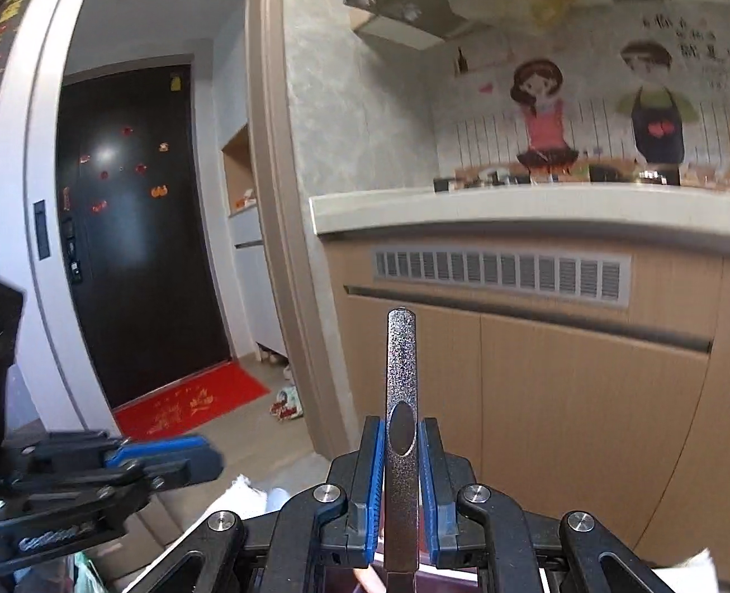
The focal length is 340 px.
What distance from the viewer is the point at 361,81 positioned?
101.2 centimetres

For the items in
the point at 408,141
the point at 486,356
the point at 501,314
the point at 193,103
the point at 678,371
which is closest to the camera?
the point at 678,371

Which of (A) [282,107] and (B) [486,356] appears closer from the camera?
(B) [486,356]

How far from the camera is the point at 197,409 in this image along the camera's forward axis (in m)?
1.67

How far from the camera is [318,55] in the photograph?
2.931 feet

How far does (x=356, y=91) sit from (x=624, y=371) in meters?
1.08

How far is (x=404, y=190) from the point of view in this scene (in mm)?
1178

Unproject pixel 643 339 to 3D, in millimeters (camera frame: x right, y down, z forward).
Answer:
(425, 54, 398)

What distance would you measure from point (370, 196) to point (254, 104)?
1.569 ft

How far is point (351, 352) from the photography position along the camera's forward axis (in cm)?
104.0

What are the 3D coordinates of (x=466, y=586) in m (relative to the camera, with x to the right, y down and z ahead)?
(0.057, 0.173, 0.146)

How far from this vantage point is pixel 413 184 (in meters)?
1.22

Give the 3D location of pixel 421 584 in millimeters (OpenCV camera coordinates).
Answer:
(32, 183, 162)

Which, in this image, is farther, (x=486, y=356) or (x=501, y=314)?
(x=486, y=356)

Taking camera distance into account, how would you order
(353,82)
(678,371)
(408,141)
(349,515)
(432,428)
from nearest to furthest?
(349,515), (432,428), (678,371), (353,82), (408,141)

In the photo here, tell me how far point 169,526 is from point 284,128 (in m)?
1.24

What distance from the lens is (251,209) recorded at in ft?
5.67

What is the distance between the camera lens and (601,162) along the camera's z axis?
2.643ft

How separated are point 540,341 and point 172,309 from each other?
2.16m

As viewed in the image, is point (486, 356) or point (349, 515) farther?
point (486, 356)

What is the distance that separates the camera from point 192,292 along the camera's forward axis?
208.8 centimetres

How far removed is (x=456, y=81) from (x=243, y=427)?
1.73 m

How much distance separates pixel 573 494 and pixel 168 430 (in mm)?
1781
